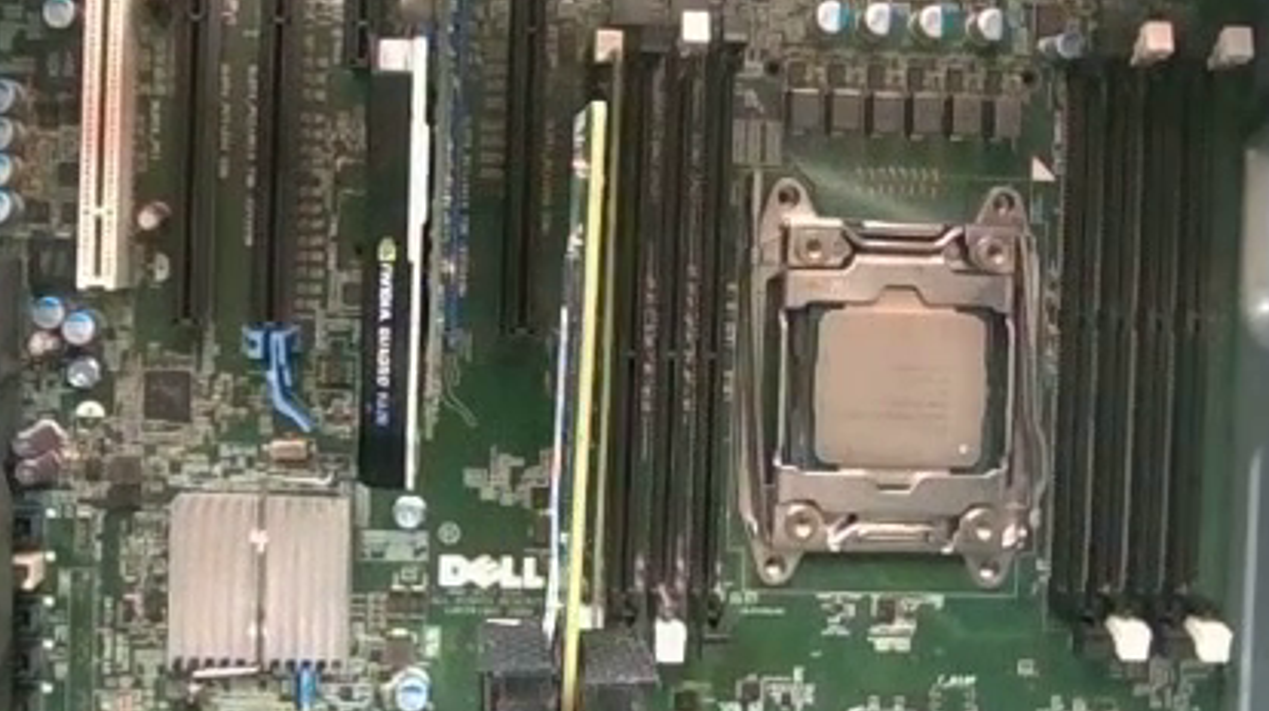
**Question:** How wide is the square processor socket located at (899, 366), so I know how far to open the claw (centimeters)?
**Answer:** 4.4 centimeters

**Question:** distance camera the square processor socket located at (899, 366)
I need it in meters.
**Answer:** 0.303 meters

